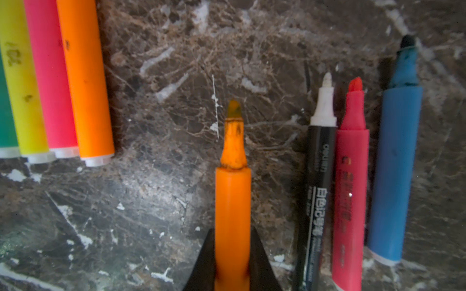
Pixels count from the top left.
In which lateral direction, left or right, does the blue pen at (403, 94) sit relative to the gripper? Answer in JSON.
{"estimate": "right"}
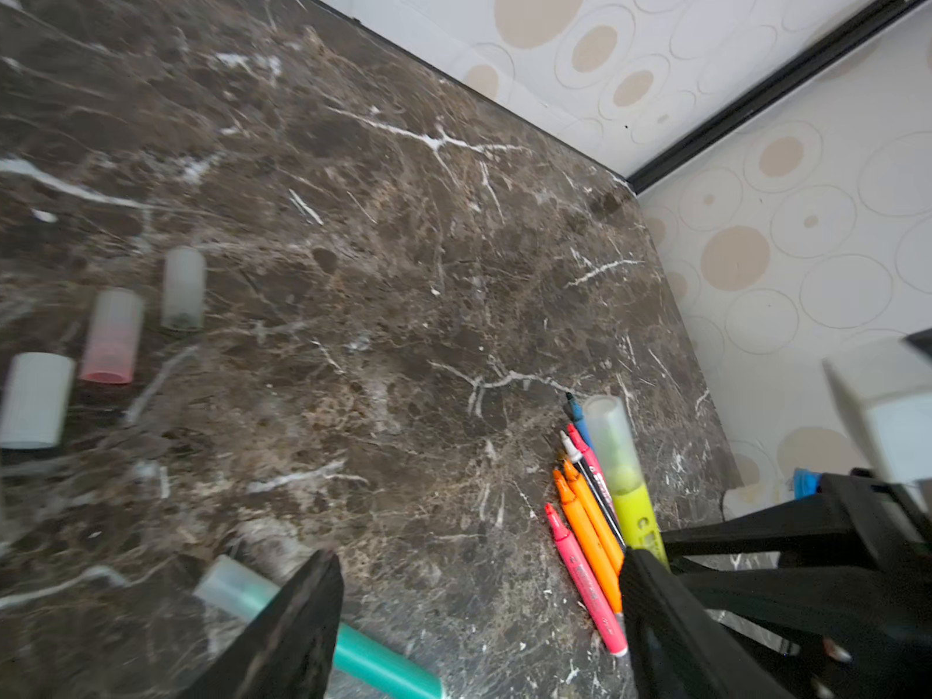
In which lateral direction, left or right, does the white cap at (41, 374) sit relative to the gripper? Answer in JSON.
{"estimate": "left"}
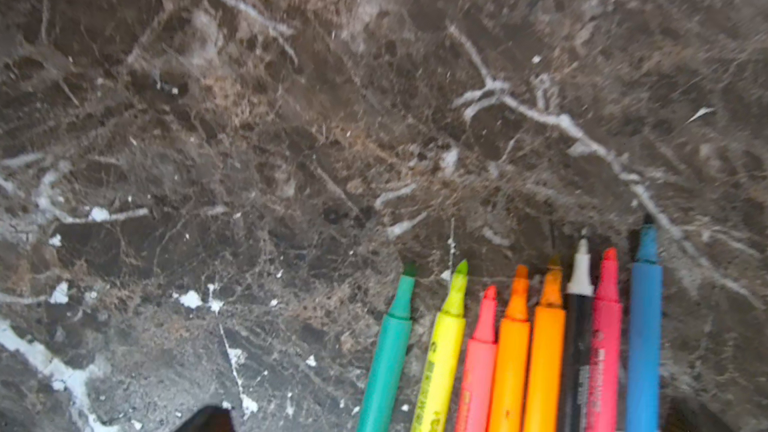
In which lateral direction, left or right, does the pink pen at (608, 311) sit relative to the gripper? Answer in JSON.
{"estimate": "right"}
